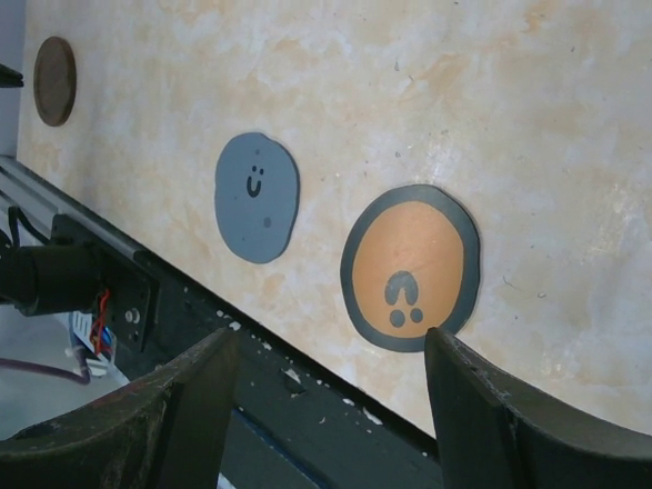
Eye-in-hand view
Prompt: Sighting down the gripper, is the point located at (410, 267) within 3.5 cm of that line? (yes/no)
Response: no

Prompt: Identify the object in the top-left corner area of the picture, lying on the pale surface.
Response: It is a dark brown, roughly round disc that looks like a coaster.

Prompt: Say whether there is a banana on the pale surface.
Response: No, there is no banana on the pale surface.

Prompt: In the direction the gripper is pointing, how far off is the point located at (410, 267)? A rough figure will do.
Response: approx. 8 cm

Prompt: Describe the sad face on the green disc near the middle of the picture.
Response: The disc is grey-blue, with a smiling face.

